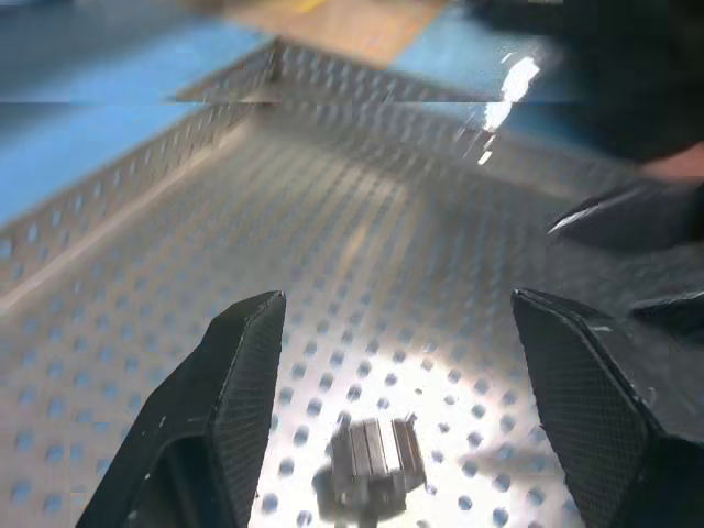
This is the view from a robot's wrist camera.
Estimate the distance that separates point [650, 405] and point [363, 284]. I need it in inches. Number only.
7.2
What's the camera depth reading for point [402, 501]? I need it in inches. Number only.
6.3
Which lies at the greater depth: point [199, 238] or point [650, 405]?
point [199, 238]
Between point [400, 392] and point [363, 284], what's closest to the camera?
point [400, 392]
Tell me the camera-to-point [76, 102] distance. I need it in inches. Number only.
12.9
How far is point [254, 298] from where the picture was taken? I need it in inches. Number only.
3.9
